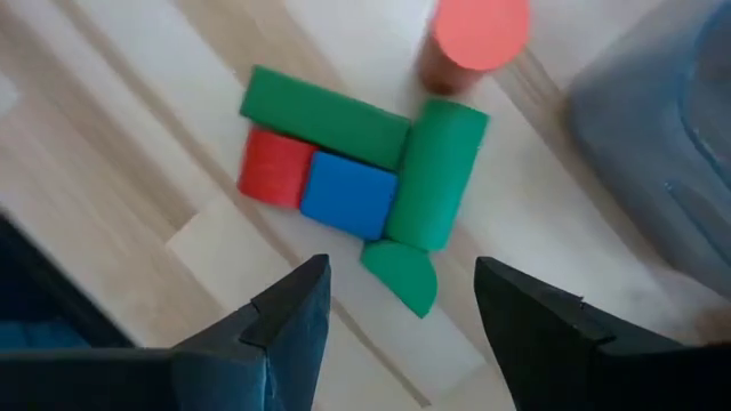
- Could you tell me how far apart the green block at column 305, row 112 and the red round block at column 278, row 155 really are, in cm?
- Taking depth into account, the green block at column 305, row 112 and the red round block at column 278, row 155 are 2 cm apart.
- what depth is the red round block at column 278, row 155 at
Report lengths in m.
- The red round block at column 278, row 155 has a depth from the camera of 0.16 m.
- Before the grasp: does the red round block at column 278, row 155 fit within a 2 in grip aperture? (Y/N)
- Y
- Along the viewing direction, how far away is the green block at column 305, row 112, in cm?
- In this image, the depth of the green block at column 305, row 112 is roughly 16 cm.
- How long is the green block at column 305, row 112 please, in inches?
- The longest visible dimension of the green block at column 305, row 112 is 3 in.
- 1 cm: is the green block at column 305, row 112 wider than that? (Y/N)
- Y
